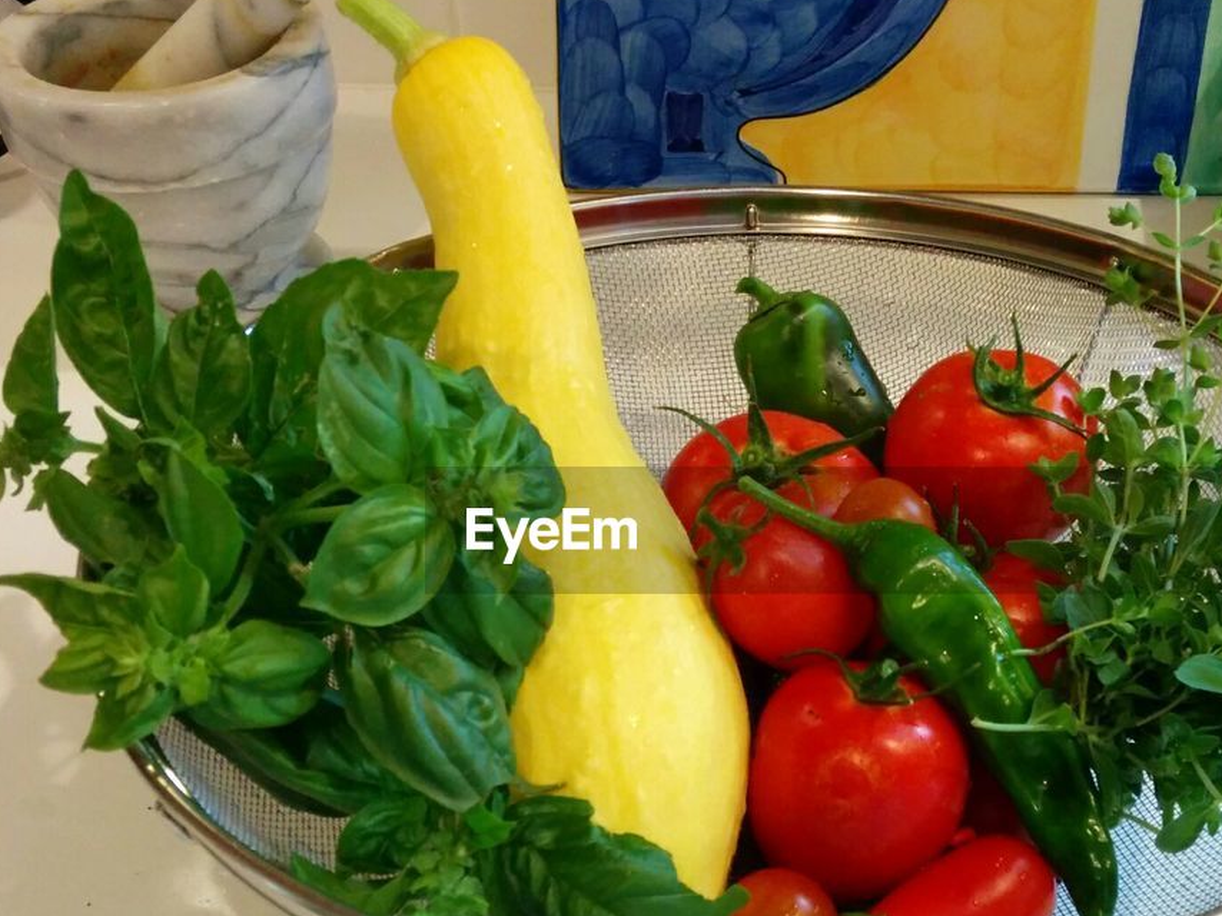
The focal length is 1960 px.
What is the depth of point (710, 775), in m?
0.510
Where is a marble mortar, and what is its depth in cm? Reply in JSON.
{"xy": [173, 139], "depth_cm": 65.0}
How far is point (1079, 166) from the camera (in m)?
0.832
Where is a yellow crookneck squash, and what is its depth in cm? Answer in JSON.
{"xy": [544, 357], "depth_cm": 56.5}
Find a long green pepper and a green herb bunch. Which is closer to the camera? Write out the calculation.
Long green pepper: pixel (980, 689), depth ≈ 50.7 cm
Green herb bunch: pixel (315, 586), depth ≈ 42.5 cm
Compare the depths: 42.5 < 50.7
Answer: green herb bunch
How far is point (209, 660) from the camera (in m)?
0.430
